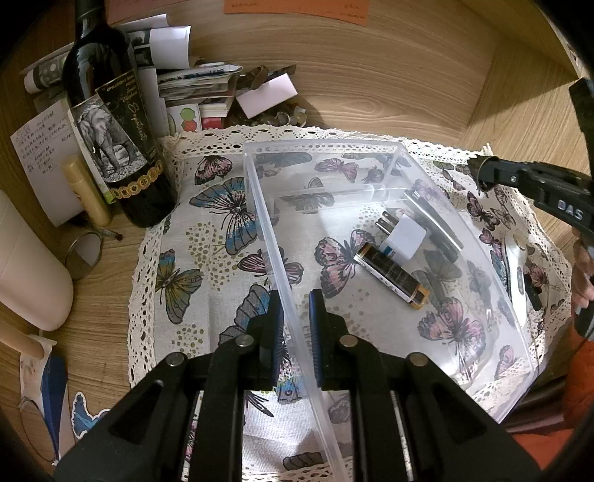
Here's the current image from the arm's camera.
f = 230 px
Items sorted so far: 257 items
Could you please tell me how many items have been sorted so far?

257 items

How far does the camera sit from the point at (403, 232)? Report lengths in inches. No need to be exact. Answer in a sentence.

I'd estimate 7in.

Determine whether pixel (278, 268) or pixel (421, 276) is closer to the camera. Answer in a sentence.

Pixel (278, 268) is in front.

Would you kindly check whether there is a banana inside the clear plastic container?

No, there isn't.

Depth of the butterfly cloth at (186, 278) from the viewer? Report lengths in inches. No need to be exact. Tell me briefly.

Roughly 7in.

What depth does the camera see the dark wine bottle at (123, 148) at? Report lengths in inches. No need to be exact. Answer in a sentence.

I'd estimate 6in.

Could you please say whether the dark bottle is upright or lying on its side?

Upright

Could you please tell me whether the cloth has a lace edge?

Yes, it does.

